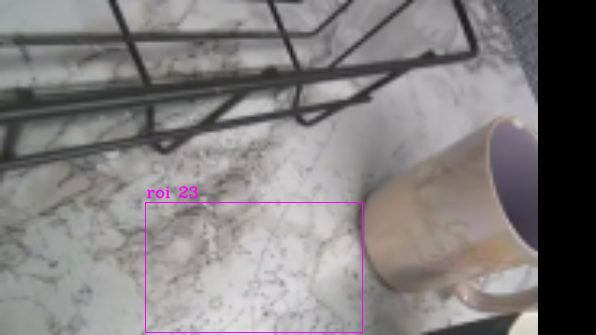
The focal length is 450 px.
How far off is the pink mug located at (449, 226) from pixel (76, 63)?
225 millimeters

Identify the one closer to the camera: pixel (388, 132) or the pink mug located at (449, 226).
The pink mug located at (449, 226)

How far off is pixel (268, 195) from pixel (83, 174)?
108 millimeters

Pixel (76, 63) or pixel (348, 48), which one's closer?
Pixel (76, 63)

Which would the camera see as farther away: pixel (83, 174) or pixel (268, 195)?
Pixel (268, 195)

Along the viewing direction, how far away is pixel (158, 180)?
269 millimeters

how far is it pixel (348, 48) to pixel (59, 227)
266 millimeters

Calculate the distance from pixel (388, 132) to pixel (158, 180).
207 millimeters

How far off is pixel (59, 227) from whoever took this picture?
234 millimeters

